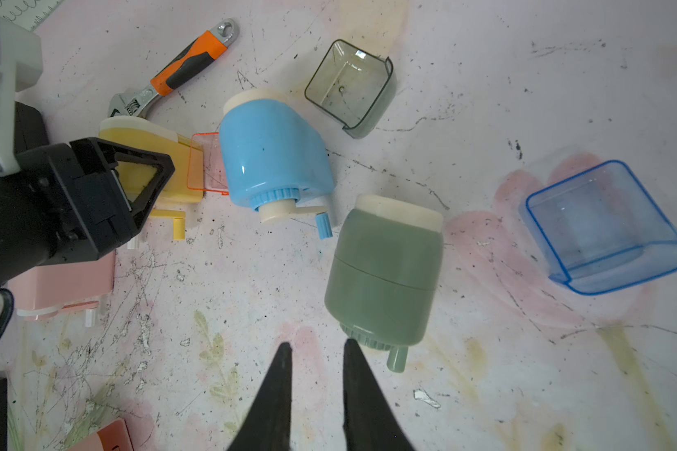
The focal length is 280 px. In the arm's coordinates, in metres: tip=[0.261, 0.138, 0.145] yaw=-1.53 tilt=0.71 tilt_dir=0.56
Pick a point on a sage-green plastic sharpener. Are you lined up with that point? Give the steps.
Sage-green plastic sharpener: pixel (387, 270)
Where the gripper would land if lowered straight down: (352, 321)
Error right in the image ≈ 0.018 m
Error up in the image ≈ 0.024 m
Image right, in the arm's axes = (cos(yaw), sin(yaw)) = (cos(-1.53), sin(-1.53)) = (0.041, -0.999)
Image up, in the arm's axes = (-sin(yaw), cos(yaw)) = (0.999, 0.041)
Move = error right * image right + error up * image up = 0.018 * (0.041, -0.999) + 0.024 * (0.999, 0.041) = (0.025, -0.017) m
Goal = tip + move = (0.261, 0.138) + (0.025, -0.017) = (0.286, 0.121) m
Length of the move = sqrt(0.025^2 + (-0.017)^2) = 0.030 m
Lined up (within 0.02 m)? 0.030 >= 0.02, so no
